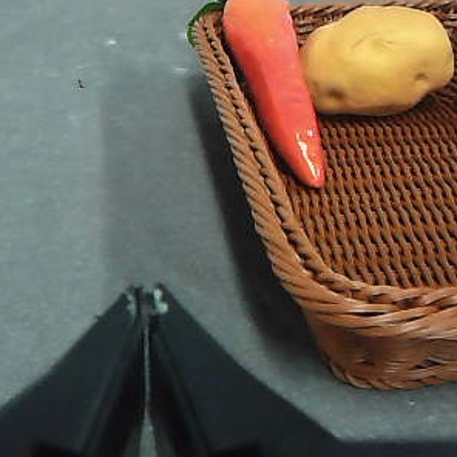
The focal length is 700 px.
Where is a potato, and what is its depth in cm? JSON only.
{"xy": [372, 64], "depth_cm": 39.6}
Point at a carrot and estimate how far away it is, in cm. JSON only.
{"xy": [260, 33], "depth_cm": 40.3}
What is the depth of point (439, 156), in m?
0.391
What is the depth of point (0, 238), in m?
0.352
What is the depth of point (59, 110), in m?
0.472
